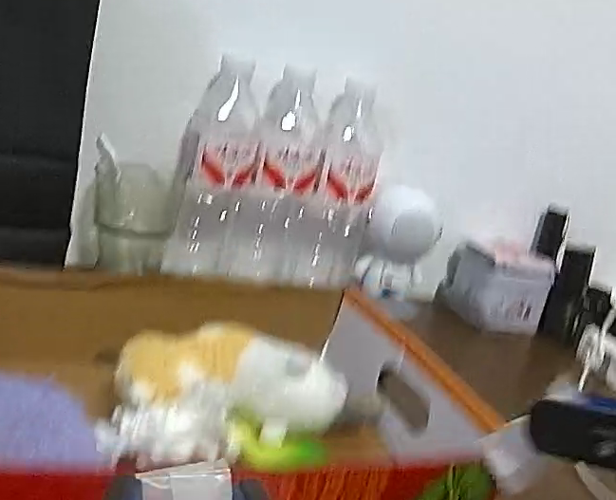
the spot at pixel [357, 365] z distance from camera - 20.9 in
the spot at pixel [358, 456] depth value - 18.1 in
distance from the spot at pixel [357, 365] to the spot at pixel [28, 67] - 13.6 in
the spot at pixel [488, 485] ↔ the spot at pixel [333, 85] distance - 18.4 in
